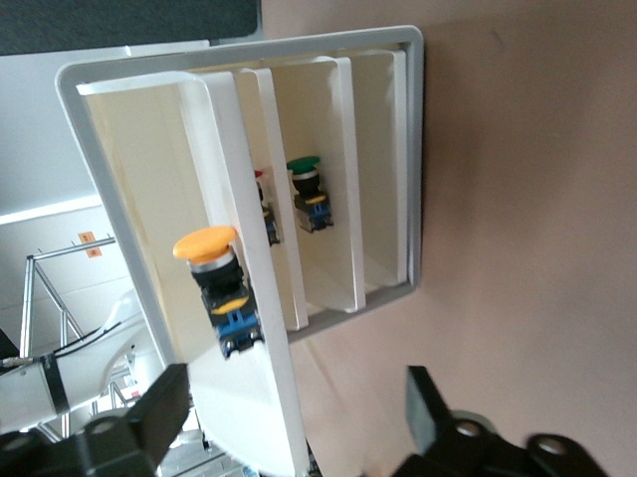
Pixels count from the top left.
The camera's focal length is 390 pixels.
The distance from the camera to the metal screw at x=549, y=444 is 97 mm.
Measured against the claw, the orange-yellow button at x=206, y=243 lies left.
Moving straight along its axis, the tool tip reaches the level of the orange-yellow button at x=206, y=243 after 125 mm.
